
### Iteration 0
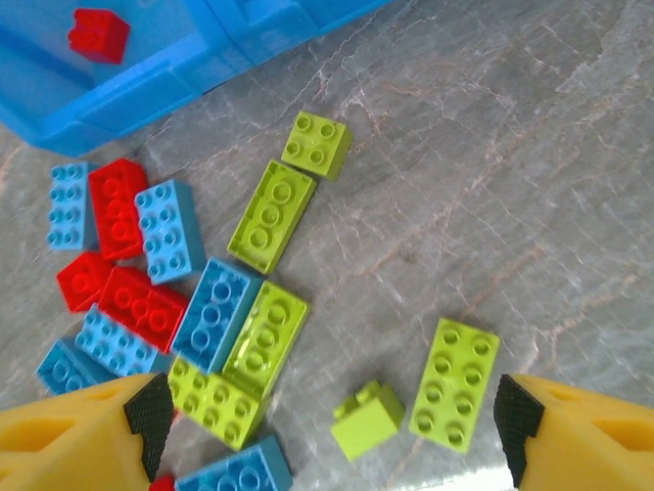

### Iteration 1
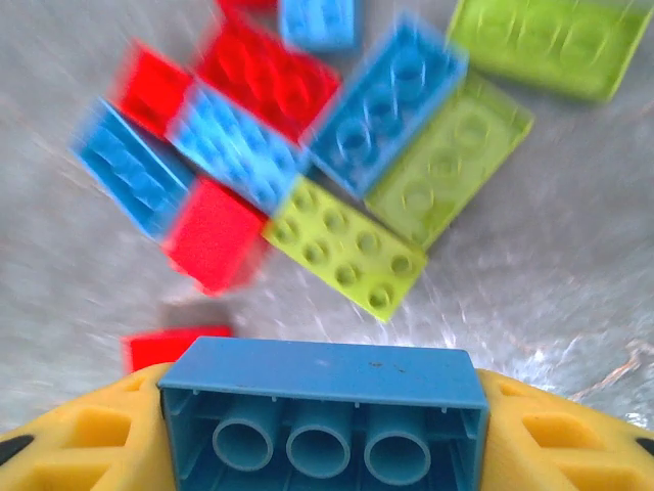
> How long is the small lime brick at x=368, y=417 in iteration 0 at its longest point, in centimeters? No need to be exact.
4
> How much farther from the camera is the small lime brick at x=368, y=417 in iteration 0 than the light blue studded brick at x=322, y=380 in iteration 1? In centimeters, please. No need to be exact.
13
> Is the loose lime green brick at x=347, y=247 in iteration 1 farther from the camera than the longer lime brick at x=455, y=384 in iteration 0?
Nope
